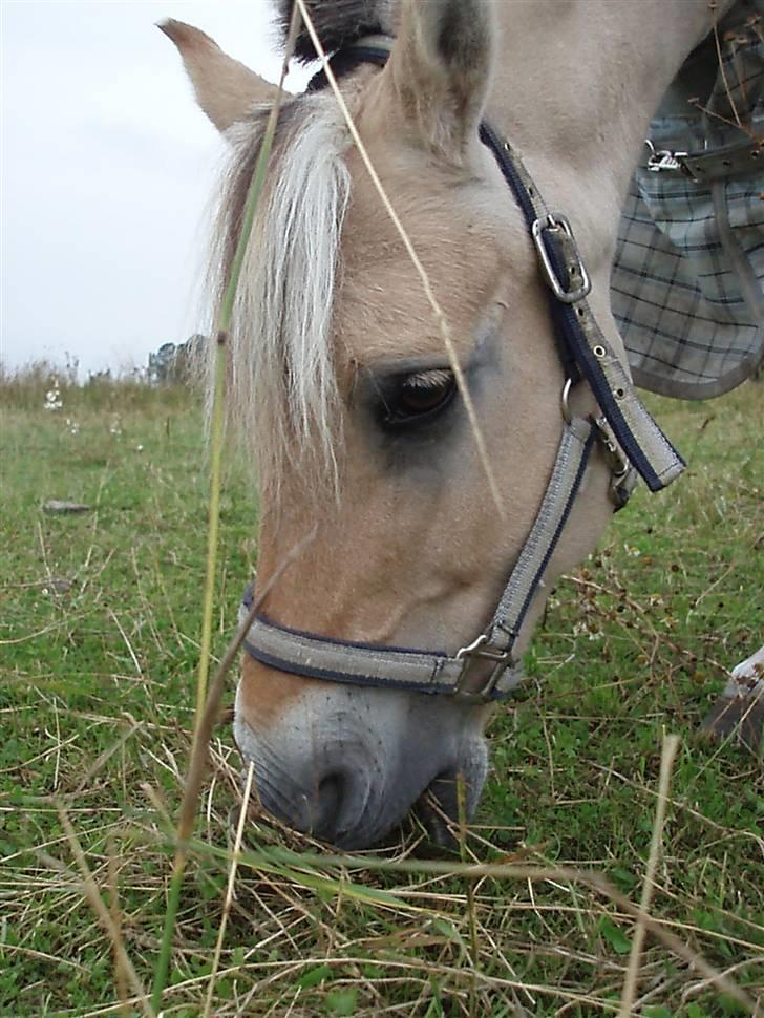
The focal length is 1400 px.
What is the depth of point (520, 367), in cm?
113.6
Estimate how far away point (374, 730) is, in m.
1.082
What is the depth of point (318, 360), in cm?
105.7
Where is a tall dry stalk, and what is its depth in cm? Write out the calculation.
Position in the image: (210, 536)
Edge pixels: (158, 1006), (298, 15)
Span in the image = sqrt((298 - 158)^2 + (1006 - 15)^2) = 1001 px
Real span ≈ 56.3 cm
Depth = focal length * real span / span in the image = 1400 * 56.3 / 1001 = 78.7 cm
